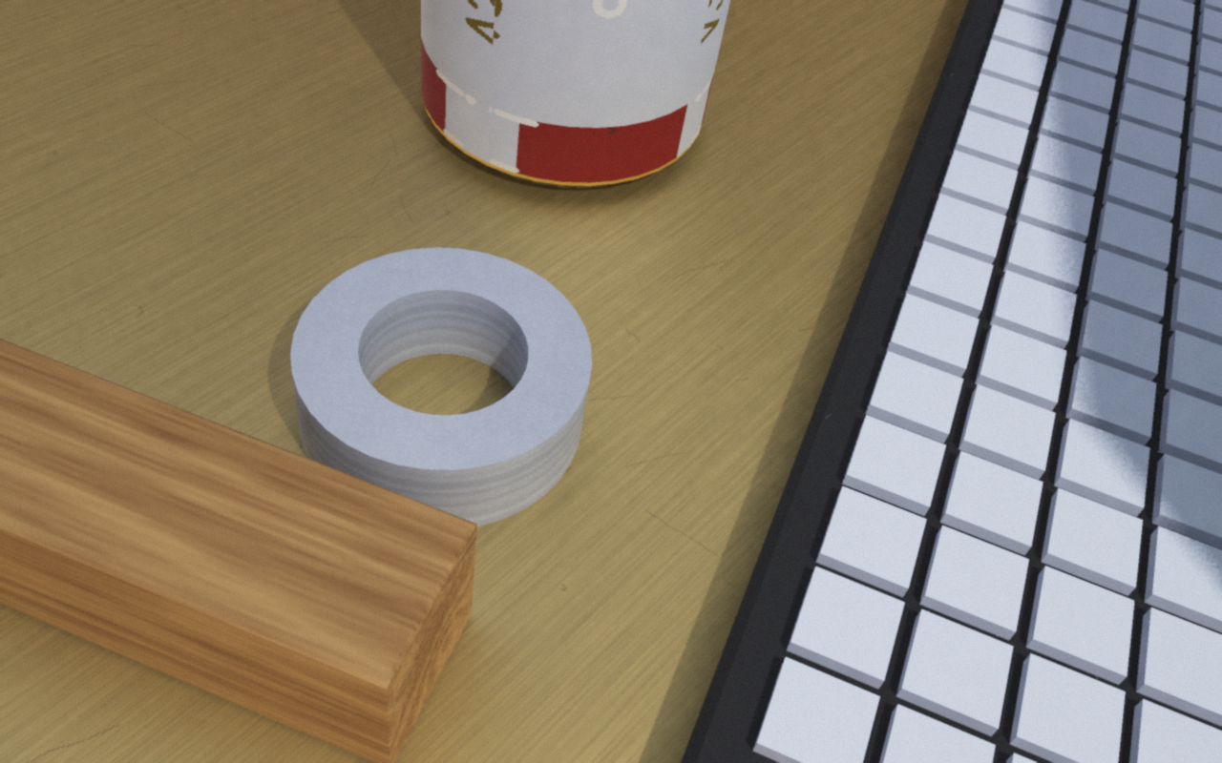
Camera distance of the point at (1019, 2)? Use centimetres. A rough figure will do. Write numbers in words.
=> thirty-four centimetres
Estimate the distance from the camera to the point at (339, 528). Use centimetres. A rough figure will do. Write numbers in words.
=> eighteen centimetres
does the point at (455, 442) sit further than 27 centimetres away from the lens
(Y/N)
=> N
Guess how far the point at (528, 169) is from the lens. Use centimetres. A rough figure will do. Write numbers in words.
=> twenty-seven centimetres
